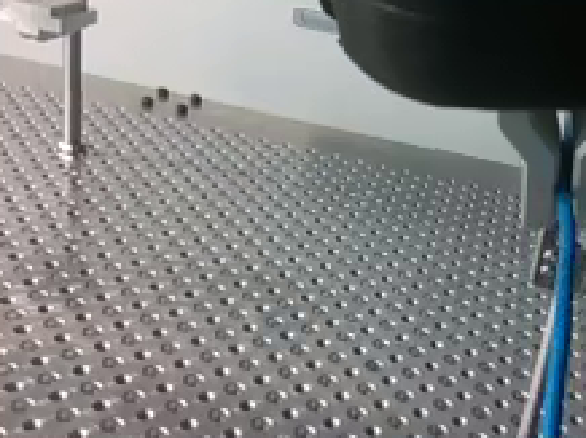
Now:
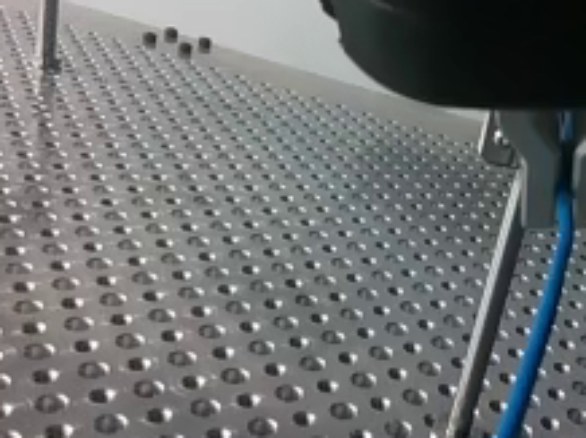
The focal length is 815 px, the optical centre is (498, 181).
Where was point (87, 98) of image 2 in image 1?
[124, 182]
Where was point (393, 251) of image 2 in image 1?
[423, 306]
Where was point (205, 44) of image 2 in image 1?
[196, 100]
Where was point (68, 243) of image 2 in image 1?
[177, 339]
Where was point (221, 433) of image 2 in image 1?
out of view
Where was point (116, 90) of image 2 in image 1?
[144, 169]
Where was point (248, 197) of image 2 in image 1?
[294, 270]
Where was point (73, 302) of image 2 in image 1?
[204, 394]
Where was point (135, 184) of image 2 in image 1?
[202, 271]
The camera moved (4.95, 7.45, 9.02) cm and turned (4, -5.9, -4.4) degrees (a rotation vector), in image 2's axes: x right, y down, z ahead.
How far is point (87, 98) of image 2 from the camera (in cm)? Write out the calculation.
In image 1: (124, 182)
Lens distortion: small
Corrected for the turn = (124, 182) rotated by (-4, 5.9, 4.4) degrees = (220, 213)
Parallax in x = 220 - 87 = 133 px
Pixels from centre = 220 - 498 = -278 px
Depth = (focal length * move right - pixels from centre * move ahead) / parallax = (815 * 4.95 - (-278) * 9.02) / 133 = (4034.25 - (-2507.56)) / 133 = 6541.81 / 133 = 49.2 cm
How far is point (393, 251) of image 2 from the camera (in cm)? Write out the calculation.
In image 1: (423, 306)
Lens distortion: small
Corrected for the turn = (423, 306) rotated by (-4, 5.9, 4.4) degrees = (495, 361)
Parallax in y = 361 - 251 = 110 px
Pixels from centre = 361 - 181 = 180 px
Depth = (focal length * move down - pixels from centre * move ahead) / parallax = (815 * 7.45 - 180 * 9.02) / 110 = (6071.75 - 1623.6) / 110 = 4448.15 / 110 = 40.4 cm
